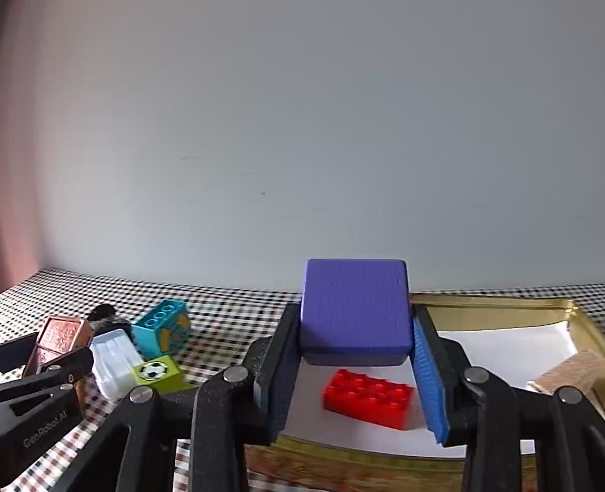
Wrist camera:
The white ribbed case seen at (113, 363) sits 258 millimeters from the camera.
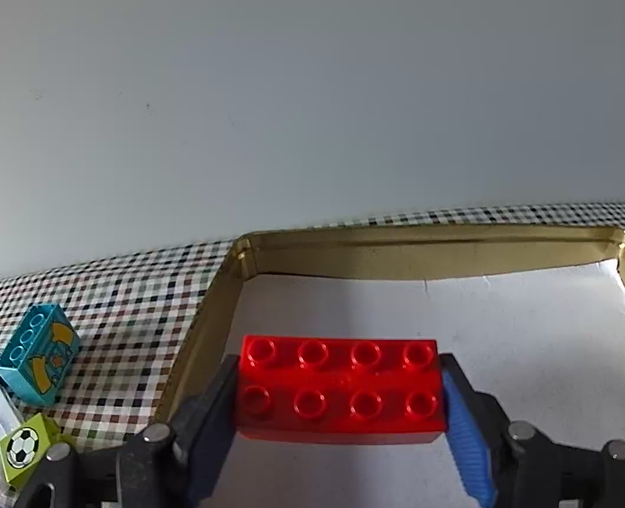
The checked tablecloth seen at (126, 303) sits 261 millimeters from the camera.
